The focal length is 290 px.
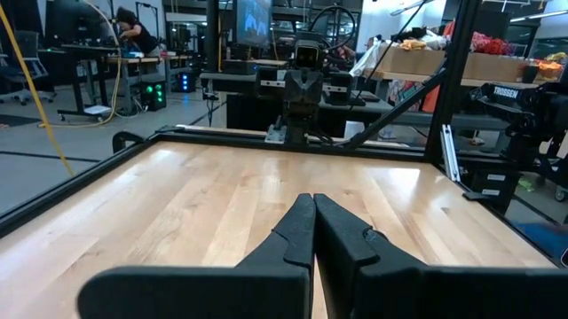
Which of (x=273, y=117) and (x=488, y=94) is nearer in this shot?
(x=488, y=94)

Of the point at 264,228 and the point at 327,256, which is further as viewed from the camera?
the point at 264,228

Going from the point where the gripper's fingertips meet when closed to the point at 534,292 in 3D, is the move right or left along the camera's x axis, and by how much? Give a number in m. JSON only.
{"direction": "right", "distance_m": 0.021}

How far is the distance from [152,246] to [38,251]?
5.18 inches

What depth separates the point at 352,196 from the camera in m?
0.549

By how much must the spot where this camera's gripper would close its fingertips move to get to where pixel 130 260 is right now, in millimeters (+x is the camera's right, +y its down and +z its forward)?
(-199, 98, 237)

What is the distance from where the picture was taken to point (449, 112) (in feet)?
2.318

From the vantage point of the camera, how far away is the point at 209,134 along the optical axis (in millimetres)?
814

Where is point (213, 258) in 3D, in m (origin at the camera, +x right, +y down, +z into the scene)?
(-0.091, 0.119, 0.359)

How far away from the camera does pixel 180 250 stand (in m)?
0.370

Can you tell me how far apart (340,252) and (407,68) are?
2.290m

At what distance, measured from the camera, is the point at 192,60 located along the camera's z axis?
15.996 feet

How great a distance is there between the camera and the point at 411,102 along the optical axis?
0.712m

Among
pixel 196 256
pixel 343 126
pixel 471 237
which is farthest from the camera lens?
pixel 343 126

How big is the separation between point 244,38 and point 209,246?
899mm

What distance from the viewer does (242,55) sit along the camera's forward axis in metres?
1.236

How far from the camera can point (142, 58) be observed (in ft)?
13.414

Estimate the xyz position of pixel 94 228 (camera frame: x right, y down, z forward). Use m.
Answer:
(-0.269, 0.091, 0.400)

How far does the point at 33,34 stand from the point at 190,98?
7.563 ft

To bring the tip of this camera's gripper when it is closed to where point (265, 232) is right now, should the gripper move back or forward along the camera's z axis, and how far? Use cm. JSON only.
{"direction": "forward", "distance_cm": 31.0}

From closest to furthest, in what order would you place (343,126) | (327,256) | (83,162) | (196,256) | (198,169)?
(327,256), (196,256), (198,169), (343,126), (83,162)

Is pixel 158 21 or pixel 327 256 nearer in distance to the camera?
pixel 327 256

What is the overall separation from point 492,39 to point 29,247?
3121 mm

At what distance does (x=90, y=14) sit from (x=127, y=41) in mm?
487

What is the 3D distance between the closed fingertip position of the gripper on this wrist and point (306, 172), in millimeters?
535

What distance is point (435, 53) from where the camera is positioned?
6.510 feet

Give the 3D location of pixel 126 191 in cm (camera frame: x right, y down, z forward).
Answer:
(-28.2, 5.0, 50.4)
